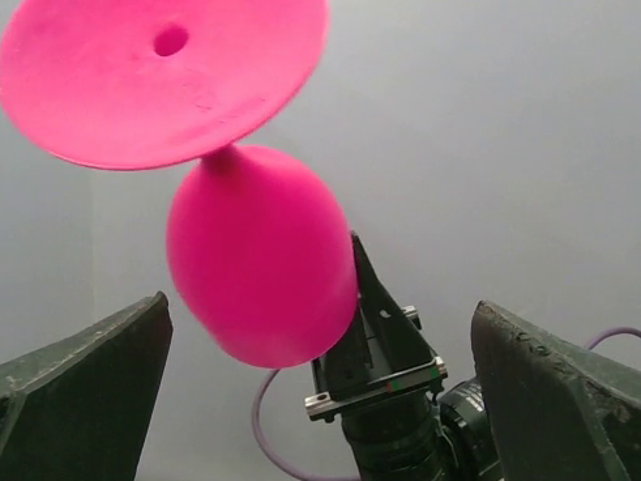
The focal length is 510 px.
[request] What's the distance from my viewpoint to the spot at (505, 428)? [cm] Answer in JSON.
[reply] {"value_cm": 12.0}
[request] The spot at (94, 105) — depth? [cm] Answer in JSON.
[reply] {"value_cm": 11.3}
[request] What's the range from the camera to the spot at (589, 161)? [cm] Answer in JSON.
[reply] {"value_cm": 70.3}
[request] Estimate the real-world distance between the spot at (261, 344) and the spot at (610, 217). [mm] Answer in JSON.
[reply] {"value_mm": 666}
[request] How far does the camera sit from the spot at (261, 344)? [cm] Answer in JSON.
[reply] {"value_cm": 21.6}
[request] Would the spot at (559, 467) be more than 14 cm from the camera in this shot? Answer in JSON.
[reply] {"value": false}
